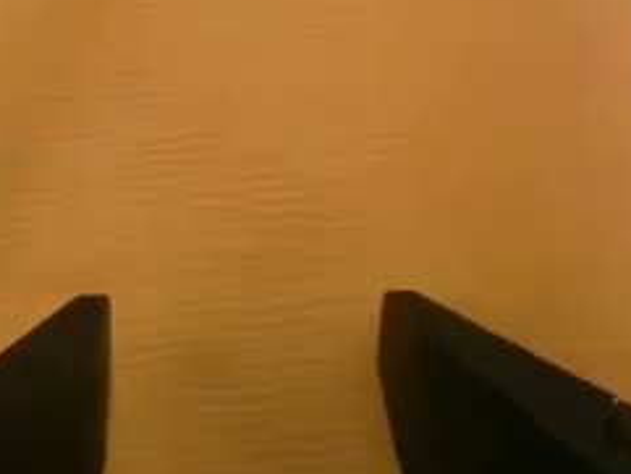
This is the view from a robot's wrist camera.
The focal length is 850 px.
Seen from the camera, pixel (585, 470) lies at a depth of 0.07 m.
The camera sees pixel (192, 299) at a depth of 0.13 m.
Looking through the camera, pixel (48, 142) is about 0.13 m away.
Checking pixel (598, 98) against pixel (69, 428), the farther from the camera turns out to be pixel (598, 98).
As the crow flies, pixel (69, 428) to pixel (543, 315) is 0.07 m.
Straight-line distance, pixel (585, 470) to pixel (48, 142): 0.09 m.
